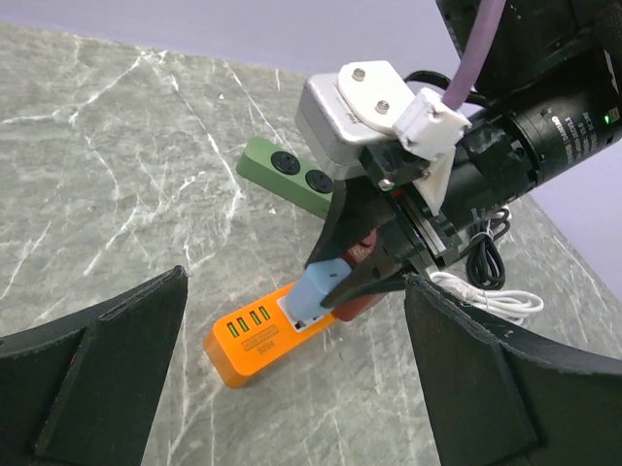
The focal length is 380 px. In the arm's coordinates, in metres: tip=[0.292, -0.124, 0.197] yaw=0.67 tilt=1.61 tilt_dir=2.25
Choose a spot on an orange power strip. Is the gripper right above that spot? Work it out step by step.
Orange power strip: at (258, 334)
Where the gripper would land: (196, 413)
Error right in the image ≈ 0.031 m
Error up in the image ≈ 0.056 m
Image right, in the arm's axes = (cos(yaw), sin(yaw)) = (cos(0.67), sin(0.67)) = (0.784, 0.621)
Image up, in the arm's axes = (-sin(yaw), cos(yaw)) = (-0.621, 0.784)
Move = error right × image right + error up × image up = 0.031 × (0.784, 0.621) + 0.056 × (-0.621, 0.784) = (-0.010, 0.063) m
Target = tip + move = (0.292, -0.124) + (-0.010, 0.063) = (0.282, -0.061) m
Distance to move = √((-0.010)² + 0.063²) = 0.064 m
Lined up (within 0.02 m)? 0.064 ≥ 0.02, so no
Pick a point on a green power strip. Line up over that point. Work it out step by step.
Green power strip: at (266, 165)
Where the gripper would land: (196, 413)
Error right in the image ≈ 0.019 m
Error up in the image ≈ 0.257 m
Image right, in the arm's axes = (cos(yaw), sin(yaw)) = (cos(0.67), sin(0.67)) = (0.784, 0.621)
Image up, in the arm's axes = (-sin(yaw), cos(yaw)) = (-0.621, 0.784)
Move = error right × image right + error up × image up = 0.019 × (0.784, 0.621) + 0.257 × (-0.621, 0.784) = (-0.145, 0.213) m
Target = tip + move = (0.292, -0.124) + (-0.145, 0.213) = (0.147, 0.089) m
Distance to move = √((-0.145)² + 0.213²) = 0.258 m
Lined up to begin with (within 0.02 m)? 0.258 ≥ 0.02, so no
